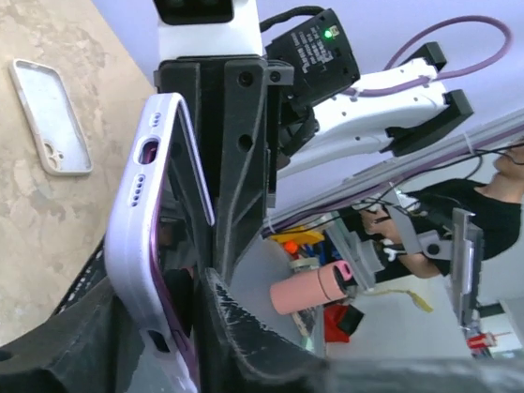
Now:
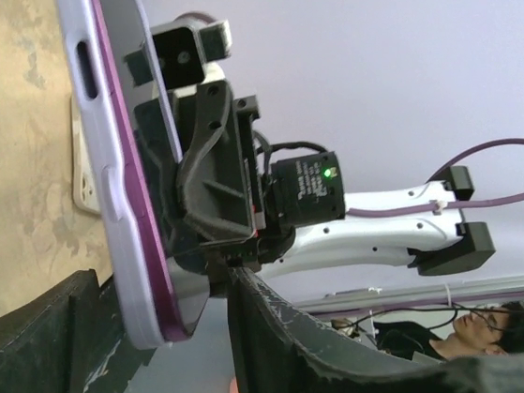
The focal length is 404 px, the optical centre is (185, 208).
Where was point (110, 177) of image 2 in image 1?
moved
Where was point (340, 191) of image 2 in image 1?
moved
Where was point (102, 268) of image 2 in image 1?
[97, 224]
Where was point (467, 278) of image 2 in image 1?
[483, 120]
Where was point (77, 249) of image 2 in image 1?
[64, 215]
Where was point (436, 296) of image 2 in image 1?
[457, 148]
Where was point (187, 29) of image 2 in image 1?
moved
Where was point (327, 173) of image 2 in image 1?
moved
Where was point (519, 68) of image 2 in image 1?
out of view
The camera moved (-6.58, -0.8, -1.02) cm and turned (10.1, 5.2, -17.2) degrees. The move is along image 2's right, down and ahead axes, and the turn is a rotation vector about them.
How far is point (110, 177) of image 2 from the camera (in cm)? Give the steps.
Match in image 1: it moved, so can't triangulate
Depth ≈ 13.1 cm
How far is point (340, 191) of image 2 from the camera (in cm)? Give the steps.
Match in image 1: it moved, so can't triangulate
Depth ≈ 30.1 cm
